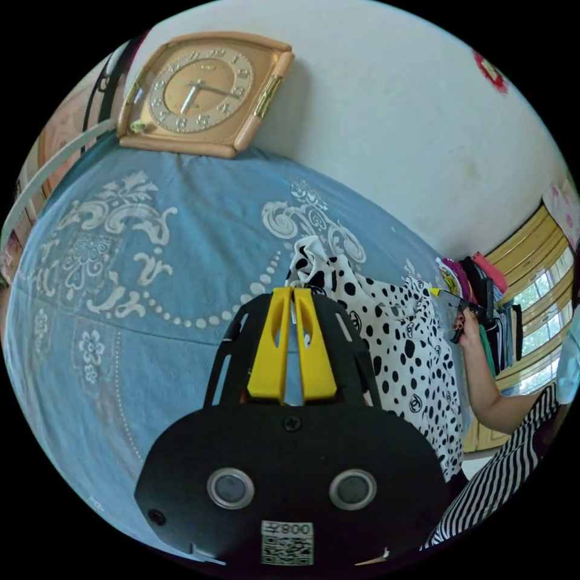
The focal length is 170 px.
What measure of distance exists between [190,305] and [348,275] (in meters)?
0.255

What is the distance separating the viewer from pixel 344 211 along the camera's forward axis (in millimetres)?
443

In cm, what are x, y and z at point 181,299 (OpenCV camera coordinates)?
(-13.1, 0.5, 17.6)

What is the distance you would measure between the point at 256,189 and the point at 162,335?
325 mm

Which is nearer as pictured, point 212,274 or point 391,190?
point 212,274

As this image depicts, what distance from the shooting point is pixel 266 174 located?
1.175ft

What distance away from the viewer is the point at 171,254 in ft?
0.625

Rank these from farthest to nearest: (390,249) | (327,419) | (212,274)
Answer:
(390,249) > (212,274) > (327,419)

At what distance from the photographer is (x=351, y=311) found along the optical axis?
274mm

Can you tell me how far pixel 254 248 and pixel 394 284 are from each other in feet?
1.180

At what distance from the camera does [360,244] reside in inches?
15.83

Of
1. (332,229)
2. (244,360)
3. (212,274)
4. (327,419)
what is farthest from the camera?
(332,229)

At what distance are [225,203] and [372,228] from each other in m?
0.435

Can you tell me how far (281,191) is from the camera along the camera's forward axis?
35.3 centimetres

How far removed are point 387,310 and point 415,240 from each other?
0.648 metres

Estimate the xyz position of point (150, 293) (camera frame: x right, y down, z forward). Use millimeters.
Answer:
(-169, -2, 160)

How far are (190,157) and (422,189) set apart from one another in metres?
0.900

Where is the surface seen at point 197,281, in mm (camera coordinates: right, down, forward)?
(-119, -17, 194)

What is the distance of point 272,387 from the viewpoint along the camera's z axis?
63 mm

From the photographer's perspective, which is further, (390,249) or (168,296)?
(390,249)

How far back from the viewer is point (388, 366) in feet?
0.880

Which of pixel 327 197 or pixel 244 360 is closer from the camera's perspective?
pixel 244 360

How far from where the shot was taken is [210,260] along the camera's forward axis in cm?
21.3
